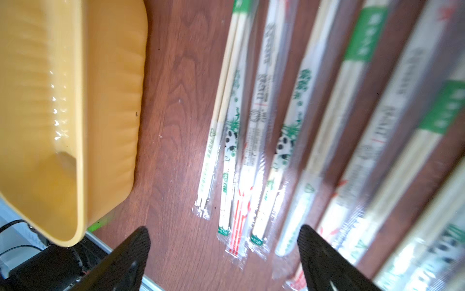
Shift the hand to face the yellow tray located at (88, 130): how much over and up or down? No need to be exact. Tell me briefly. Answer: The move is 106 millimetres left and 41 millimetres up.
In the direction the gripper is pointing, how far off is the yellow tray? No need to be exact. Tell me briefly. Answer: It's 51 millimetres.
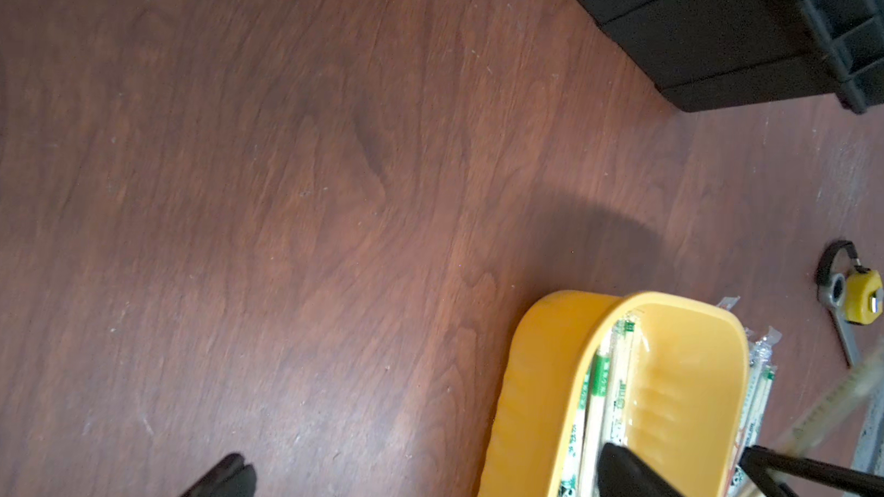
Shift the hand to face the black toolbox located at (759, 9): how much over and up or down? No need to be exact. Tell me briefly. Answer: The move is 158 millimetres right and 105 millimetres up.
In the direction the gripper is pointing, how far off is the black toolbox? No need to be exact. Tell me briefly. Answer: It's 144 millimetres.
